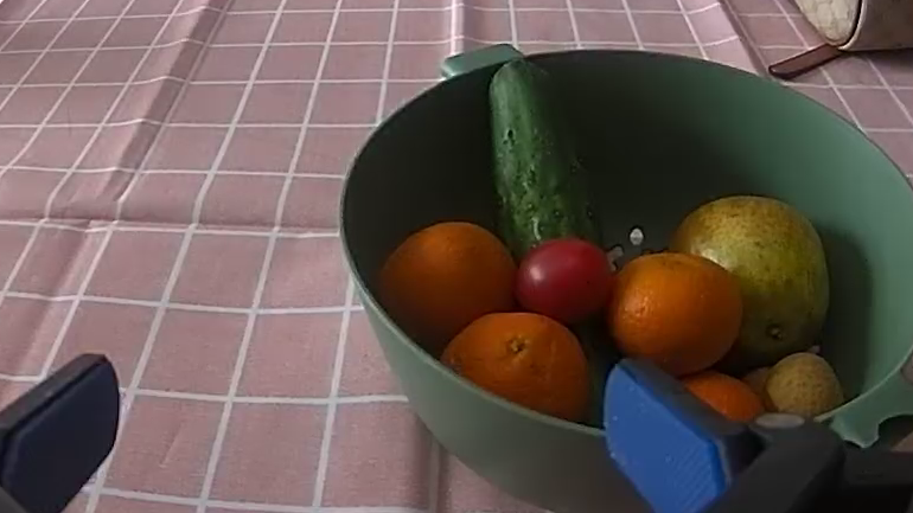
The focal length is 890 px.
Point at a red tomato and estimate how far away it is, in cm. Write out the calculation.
Pixel: (564, 281)
Edge pixels: (519, 262), (610, 296)
Apparent span = √((610 - 519)² + (296 - 262)²) = 97 px
Actual span ≈ 3.0 cm
Depth = focal length · actual span / apparent span = 890 · 3.0 / 97 = 27.5 cm
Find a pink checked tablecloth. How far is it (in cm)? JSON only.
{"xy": [140, 166], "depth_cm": 43.7}
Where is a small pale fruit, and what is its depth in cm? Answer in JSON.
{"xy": [805, 384], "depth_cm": 24.1}
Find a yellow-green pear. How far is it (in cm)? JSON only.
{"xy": [763, 258], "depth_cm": 26.8}
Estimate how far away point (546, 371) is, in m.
0.238
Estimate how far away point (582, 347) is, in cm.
26.3
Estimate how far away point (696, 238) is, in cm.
29.2
